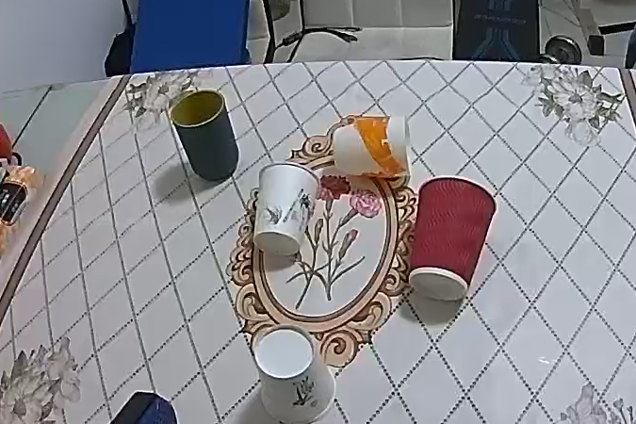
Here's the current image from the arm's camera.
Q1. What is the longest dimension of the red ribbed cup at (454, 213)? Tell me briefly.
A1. Roughly 127 mm.

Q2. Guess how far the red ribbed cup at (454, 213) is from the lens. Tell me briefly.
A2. 604 mm from the camera.

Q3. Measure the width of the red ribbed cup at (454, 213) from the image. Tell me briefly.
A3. roughly 72 mm

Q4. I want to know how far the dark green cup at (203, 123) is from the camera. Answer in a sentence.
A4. I'd say 659 mm.

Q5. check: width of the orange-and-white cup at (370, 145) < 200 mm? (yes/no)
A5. Yes

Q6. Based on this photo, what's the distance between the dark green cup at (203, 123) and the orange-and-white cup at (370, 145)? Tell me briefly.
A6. roughly 204 mm

